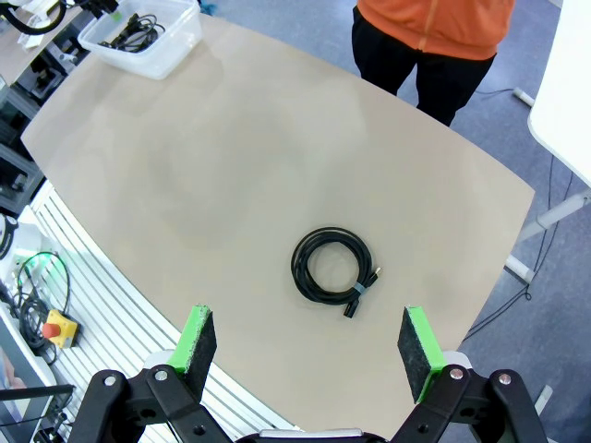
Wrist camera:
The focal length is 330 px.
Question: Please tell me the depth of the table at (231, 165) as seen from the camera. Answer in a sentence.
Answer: In this image, the depth of the table at (231, 165) is roughly 615 millimetres.

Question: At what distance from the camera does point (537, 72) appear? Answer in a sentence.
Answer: In camera coordinates, point (537, 72) has a depth of 1589 millimetres.

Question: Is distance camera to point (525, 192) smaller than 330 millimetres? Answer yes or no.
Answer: no

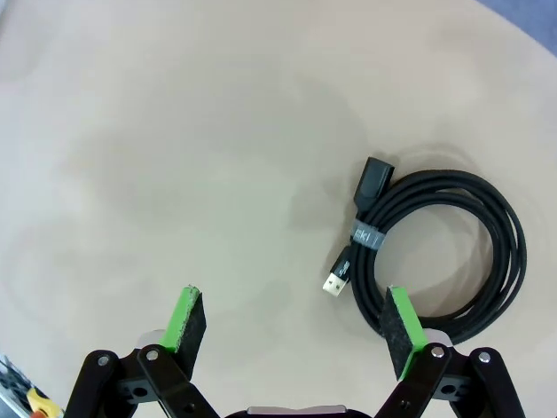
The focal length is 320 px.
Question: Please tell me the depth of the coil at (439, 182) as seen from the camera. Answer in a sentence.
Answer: In this image, the depth of the coil at (439, 182) is roughly 182 millimetres.

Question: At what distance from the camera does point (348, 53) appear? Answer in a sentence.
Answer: In camera coordinates, point (348, 53) has a depth of 198 millimetres.

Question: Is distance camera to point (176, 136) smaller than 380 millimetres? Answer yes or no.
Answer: yes

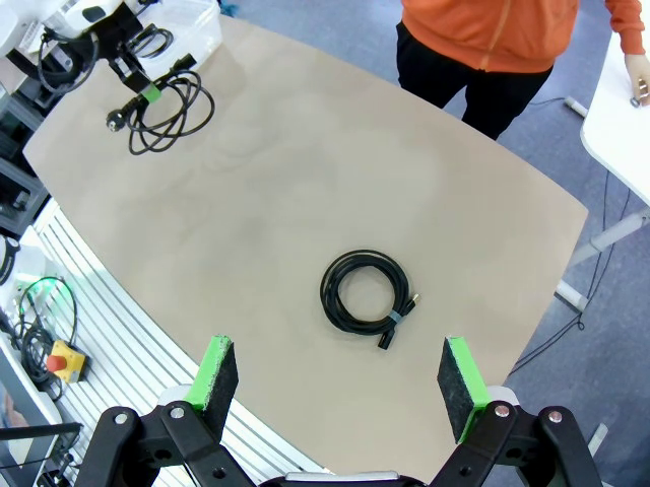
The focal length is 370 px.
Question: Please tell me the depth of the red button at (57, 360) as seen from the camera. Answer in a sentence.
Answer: In this image, the depth of the red button at (57, 360) is roughly 624 millimetres.

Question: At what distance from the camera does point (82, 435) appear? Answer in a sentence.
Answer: In camera coordinates, point (82, 435) has a depth of 661 millimetres.

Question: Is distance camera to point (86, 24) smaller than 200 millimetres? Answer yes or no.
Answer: no

